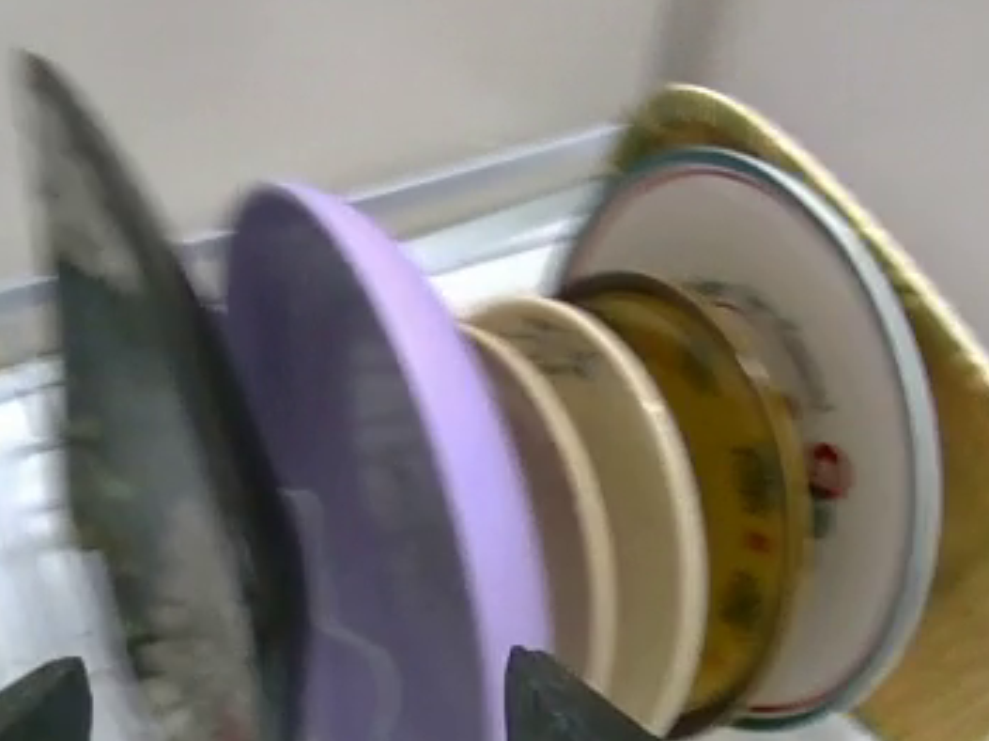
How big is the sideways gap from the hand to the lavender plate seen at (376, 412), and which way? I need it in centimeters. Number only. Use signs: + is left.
-1.6
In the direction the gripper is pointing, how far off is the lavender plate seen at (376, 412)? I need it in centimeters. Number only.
11.4
